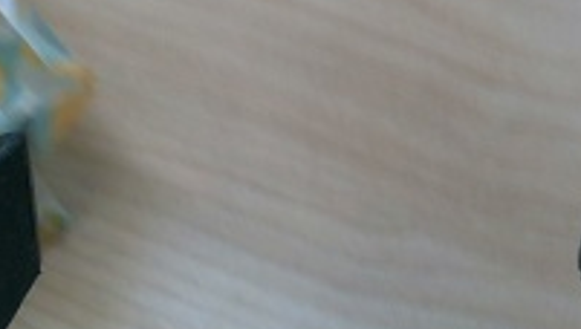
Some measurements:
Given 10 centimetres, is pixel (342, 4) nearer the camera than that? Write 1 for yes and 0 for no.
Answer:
0
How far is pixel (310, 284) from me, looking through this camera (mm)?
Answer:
~167 millimetres
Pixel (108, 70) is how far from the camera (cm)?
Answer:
~20.3 centimetres
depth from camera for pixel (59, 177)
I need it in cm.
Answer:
~18.0 centimetres
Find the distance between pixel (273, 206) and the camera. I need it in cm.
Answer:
~17.8 centimetres
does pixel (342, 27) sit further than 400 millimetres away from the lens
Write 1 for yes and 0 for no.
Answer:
0
